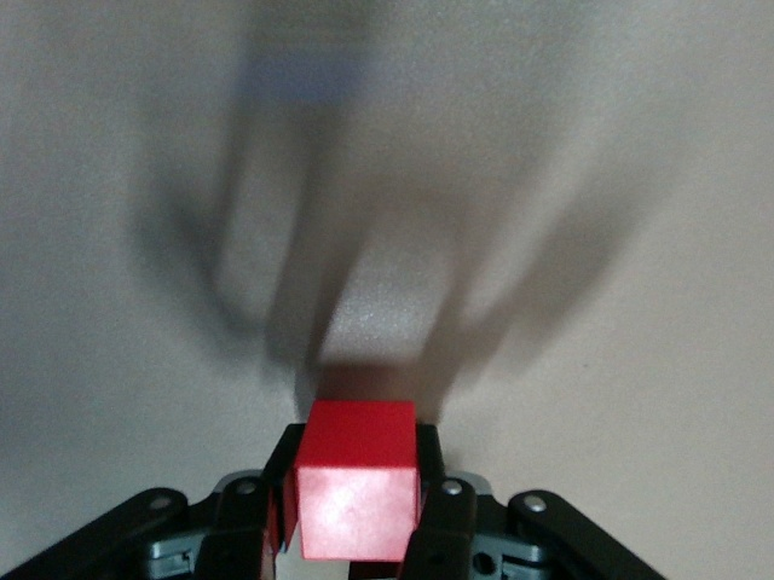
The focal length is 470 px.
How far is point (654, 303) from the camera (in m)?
0.140
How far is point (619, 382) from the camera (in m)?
0.152
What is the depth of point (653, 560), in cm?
18.8
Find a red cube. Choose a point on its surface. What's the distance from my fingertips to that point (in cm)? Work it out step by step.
Where the fingertips would meet: pixel (361, 472), depth: about 16.4 cm
Red cube: pixel (356, 459), depth: about 12.9 cm
Forward = object depth - fingertip depth = 12.9 - 16.4 = -3.5 cm
Right of the fingertips: about 0.1 cm
Down from the fingertips: about -1.7 cm
Total distance = sqrt(forward^2 + right^2 + down^2) = sqrt((-3.5)^2 + 0.1^2 + (-1.7)^2) = 3.9 cm
